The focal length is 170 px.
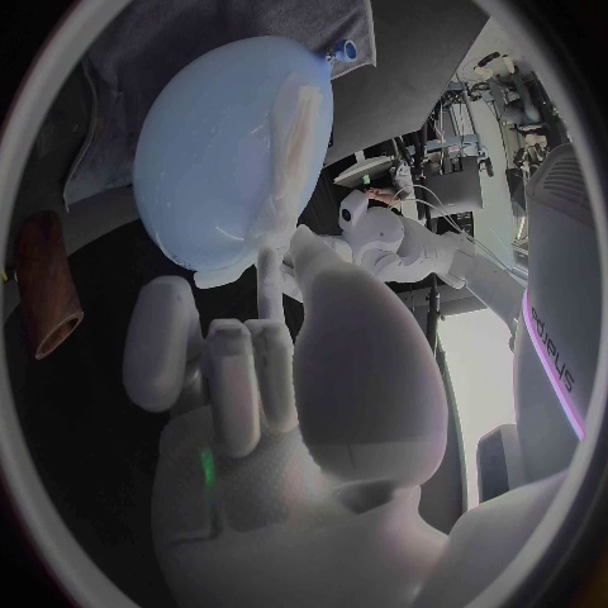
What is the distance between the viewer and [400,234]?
261 mm

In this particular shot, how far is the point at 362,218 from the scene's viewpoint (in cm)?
27.0

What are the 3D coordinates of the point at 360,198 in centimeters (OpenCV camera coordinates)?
(9.9, -13.8, 24.9)

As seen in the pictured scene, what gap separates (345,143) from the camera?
42.6 cm

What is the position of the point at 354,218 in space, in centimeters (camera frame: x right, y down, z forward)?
(8.7, -10.9, 25.3)

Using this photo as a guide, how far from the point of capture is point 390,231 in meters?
0.262

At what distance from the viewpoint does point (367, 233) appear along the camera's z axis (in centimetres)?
26.6

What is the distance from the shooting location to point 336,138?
375 mm

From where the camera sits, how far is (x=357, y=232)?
0.886 feet

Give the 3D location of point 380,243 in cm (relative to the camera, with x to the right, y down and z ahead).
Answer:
(13.7, -8.1, 26.3)

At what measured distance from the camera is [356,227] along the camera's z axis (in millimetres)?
269

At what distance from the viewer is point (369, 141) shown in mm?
444
